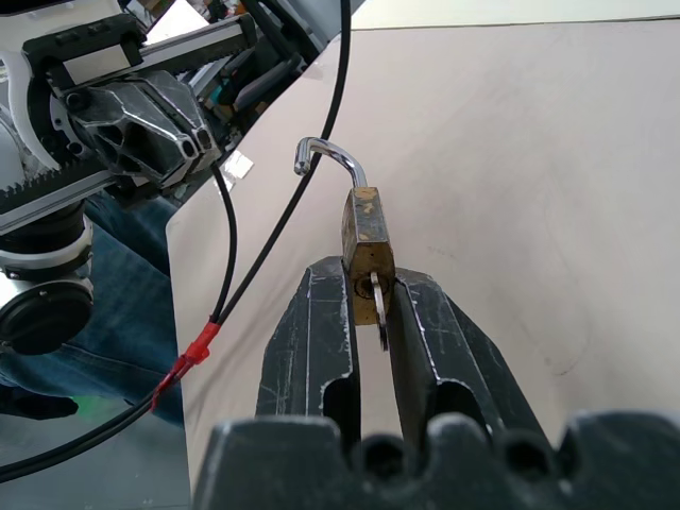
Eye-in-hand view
> Could you tell me how far apart the surface at (278, 361) and the silvery key located at (379, 313) really are? No need to be exact. Reply in plain English.
Going straight from the surface at (278, 361) to the silvery key located at (379, 313) covers 0.03 metres.
> What distance separates the silvery key located at (379, 313) from the camera? No need to be exact. Reply in plain English.
The estimated depth of the silvery key located at (379, 313) from the camera is 0.09 metres.
> Camera distance of the surface at (596, 211)? No need to be exact. Reply in plain English.
In this image, the depth of the surface at (596, 211) is roughly 0.20 metres.
> please estimate depth for the brass padlock located at (367, 228)
No need to be exact. Reply in plain English.
Relative to the camera, the brass padlock located at (367, 228) sits at a depth of 0.09 metres.
> Tell me the distance between the brass padlock located at (367, 228) and the surface at (596, 211). No need to be exact. Reply in plain English.
In the real scene, the brass padlock located at (367, 228) and the surface at (596, 211) are separated by 0.16 metres, point to point.
> the depth at the surface at (664, 364)? No need to be exact. Reply in plain English.
Judging by eye, the surface at (664, 364) is 0.15 metres from the camera.
> Under 0.35 metres from the camera, the surface at (591, 300)? Return a boolean.
true
